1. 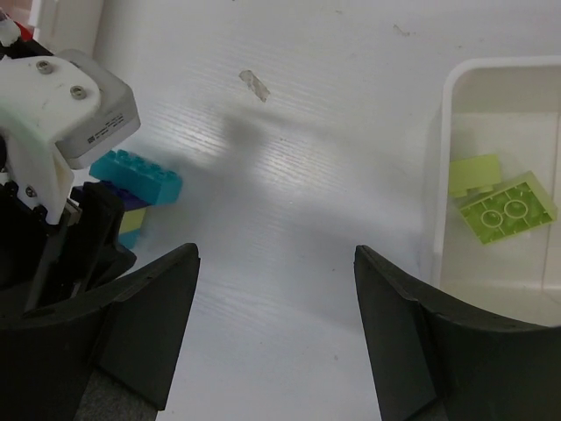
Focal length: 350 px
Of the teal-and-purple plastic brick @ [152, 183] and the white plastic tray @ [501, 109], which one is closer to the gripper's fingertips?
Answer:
The teal-and-purple plastic brick.
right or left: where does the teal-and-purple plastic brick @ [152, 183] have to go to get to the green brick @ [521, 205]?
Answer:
Right.
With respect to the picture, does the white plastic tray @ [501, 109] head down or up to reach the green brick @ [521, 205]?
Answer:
Down.
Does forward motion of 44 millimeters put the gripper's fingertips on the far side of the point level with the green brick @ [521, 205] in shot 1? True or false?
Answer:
False.
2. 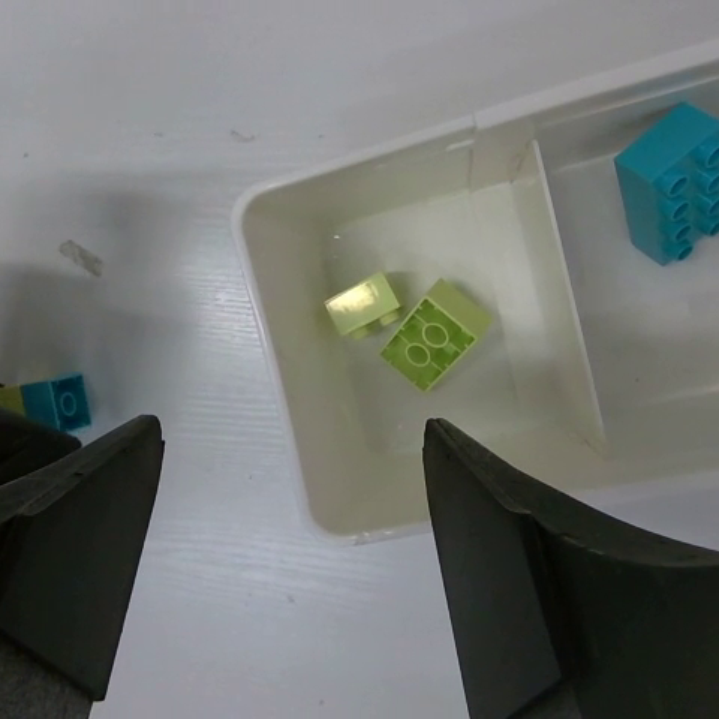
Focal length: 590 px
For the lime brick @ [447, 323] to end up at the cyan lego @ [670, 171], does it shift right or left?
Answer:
Right.
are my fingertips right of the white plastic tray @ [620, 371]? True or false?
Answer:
False.
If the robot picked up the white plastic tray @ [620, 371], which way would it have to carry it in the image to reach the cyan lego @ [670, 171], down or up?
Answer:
Up.
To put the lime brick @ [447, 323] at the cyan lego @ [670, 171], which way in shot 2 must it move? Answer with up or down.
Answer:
Up.
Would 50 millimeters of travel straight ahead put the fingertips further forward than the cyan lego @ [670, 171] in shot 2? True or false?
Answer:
False.
